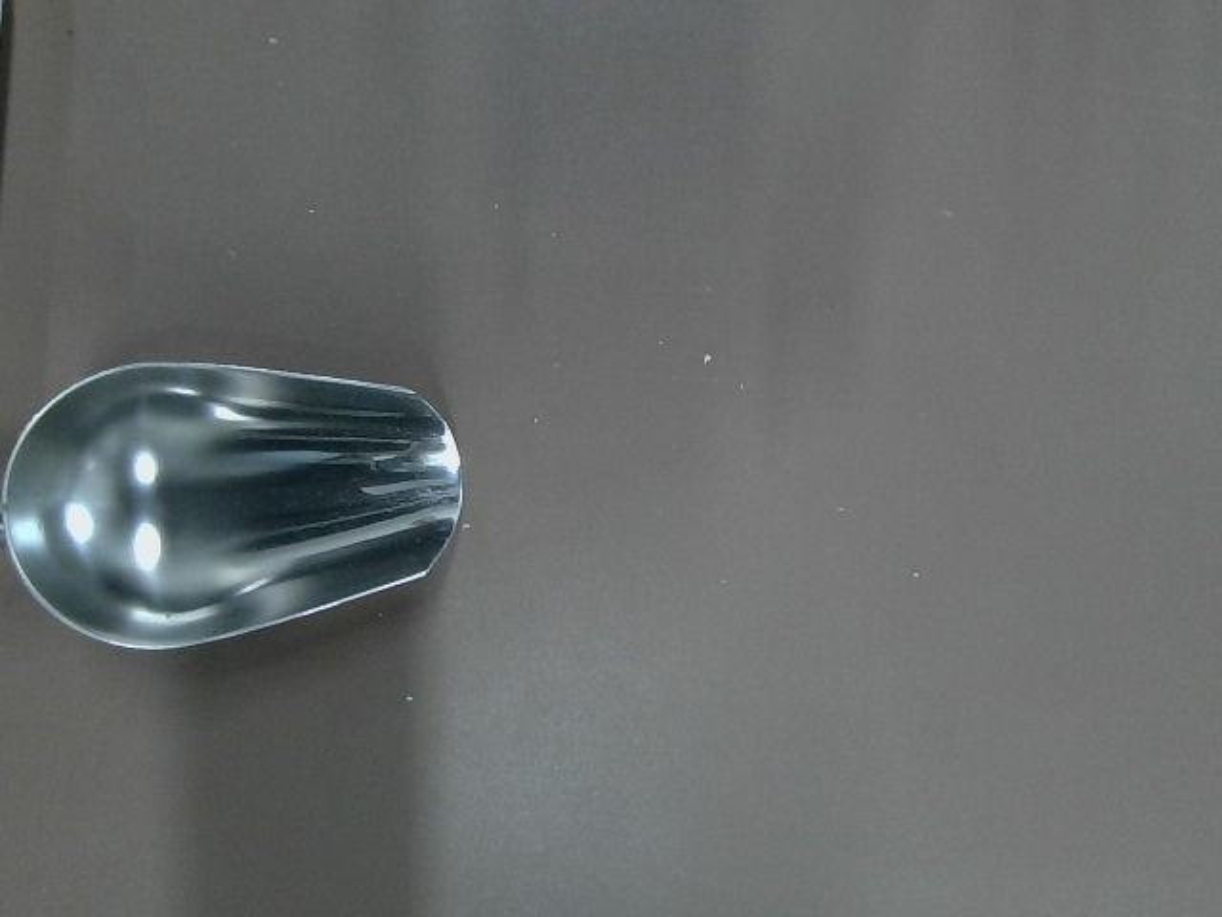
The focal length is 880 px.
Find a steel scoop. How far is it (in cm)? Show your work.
Pixel: (193, 501)
Endpoints: (231, 367), (231, 635)
Size in the image = 635 − 367 = 268 px
True size ≈ 9.4 cm
Depth = focal length × true size ÷ size in the image = 880 × 9.4 ÷ 268 = 30.9 cm
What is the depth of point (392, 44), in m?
0.331
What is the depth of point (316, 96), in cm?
33.1
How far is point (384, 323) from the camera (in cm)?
33.7
